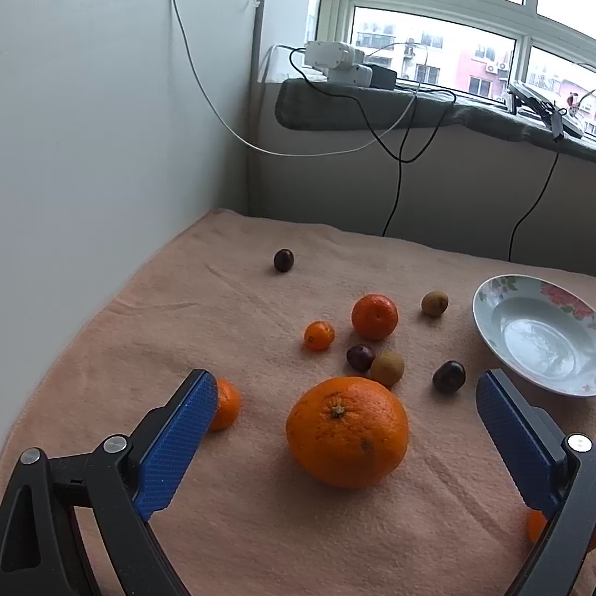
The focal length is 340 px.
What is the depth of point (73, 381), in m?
0.204
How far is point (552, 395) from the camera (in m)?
0.255
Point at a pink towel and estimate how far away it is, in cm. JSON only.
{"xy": [254, 530], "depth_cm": 15.2}
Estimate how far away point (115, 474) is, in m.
0.054
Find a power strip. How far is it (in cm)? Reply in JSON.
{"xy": [337, 61], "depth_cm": 49.0}
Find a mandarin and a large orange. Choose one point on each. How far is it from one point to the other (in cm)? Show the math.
Mandarin: at (374, 316), depth ≈ 29.3 cm
Large orange: at (346, 430), depth ≈ 17.2 cm
Offset in the image plane ≈ 5.5 cm
Depth offset = 29.3 - 17.2 = 12.1 cm
Straight-line distance = √(offset in the image plane² + depth offset²) = √(5.5² + 12.1²) = 13.3 cm
